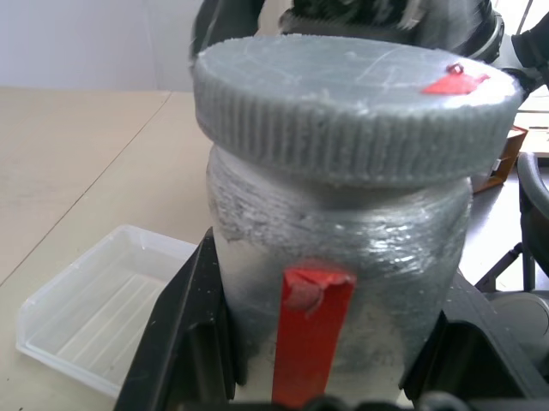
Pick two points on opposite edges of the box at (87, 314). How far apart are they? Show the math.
Actual size ≈ 11.9 cm
Opposite edges: (58, 371), (134, 227)
Apparent size = √((134 - 58)² + (371 - 227)²) = 163 px
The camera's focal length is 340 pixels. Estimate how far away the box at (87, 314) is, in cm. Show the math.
Distance = focal length × actual size / apparent size = 340 × 11.9 / 163 = 24.8 cm
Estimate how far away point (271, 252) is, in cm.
5.6
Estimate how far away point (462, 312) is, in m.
0.061
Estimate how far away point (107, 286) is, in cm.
26.9
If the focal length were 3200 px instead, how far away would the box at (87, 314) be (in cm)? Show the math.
Distance = focal length × actual size / apparent size = 3200 × 11.9 / 163 = 233.6 cm
